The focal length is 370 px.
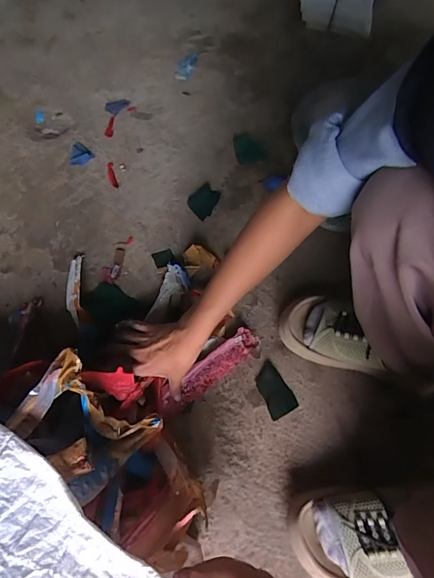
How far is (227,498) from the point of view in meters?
0.504

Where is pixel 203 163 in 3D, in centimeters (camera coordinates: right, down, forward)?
(-2.8, -25.0, 72.6)

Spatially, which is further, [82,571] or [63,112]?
[63,112]

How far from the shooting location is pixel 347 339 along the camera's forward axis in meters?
0.539

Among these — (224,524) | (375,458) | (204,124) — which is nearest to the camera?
(224,524)

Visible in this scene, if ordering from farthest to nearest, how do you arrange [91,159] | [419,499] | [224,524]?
[91,159], [224,524], [419,499]

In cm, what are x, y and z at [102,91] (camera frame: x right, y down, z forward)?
(-24.3, -42.0, 76.1)

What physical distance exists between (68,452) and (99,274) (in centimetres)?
29.6

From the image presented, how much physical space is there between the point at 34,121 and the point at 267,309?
0.594m

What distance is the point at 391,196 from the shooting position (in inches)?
10.68

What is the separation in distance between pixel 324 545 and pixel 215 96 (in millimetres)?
829

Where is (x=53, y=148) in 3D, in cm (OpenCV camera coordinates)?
(-31.9, -27.5, 69.7)

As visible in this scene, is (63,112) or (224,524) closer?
(224,524)

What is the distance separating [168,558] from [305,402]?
265mm

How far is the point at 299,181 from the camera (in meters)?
0.342

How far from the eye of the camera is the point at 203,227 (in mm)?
663

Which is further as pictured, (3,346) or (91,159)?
(91,159)

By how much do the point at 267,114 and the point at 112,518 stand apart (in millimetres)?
775

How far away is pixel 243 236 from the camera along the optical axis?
0.403 m

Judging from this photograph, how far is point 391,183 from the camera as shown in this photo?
10.79 inches

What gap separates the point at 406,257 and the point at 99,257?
0.486m

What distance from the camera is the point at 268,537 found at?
491mm

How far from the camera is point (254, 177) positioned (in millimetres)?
718
